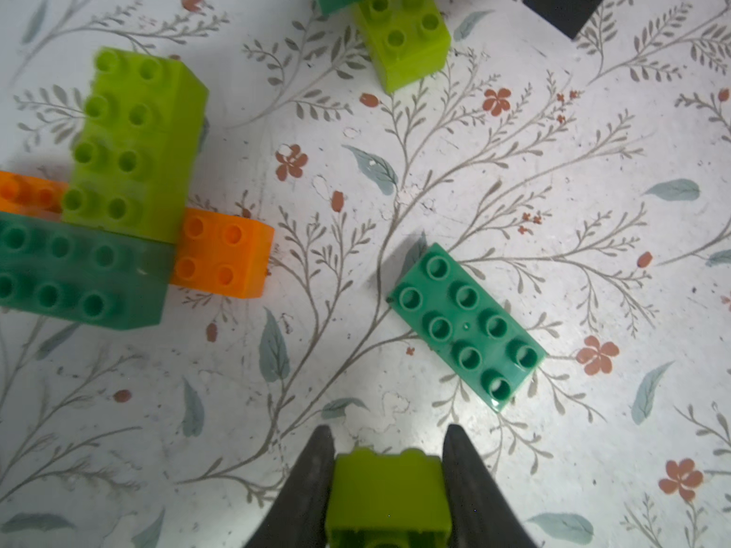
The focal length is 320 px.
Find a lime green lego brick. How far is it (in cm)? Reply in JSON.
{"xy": [136, 147], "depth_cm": 11.7}
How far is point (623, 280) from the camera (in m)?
0.148
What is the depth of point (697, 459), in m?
0.144
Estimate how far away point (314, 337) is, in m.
0.148
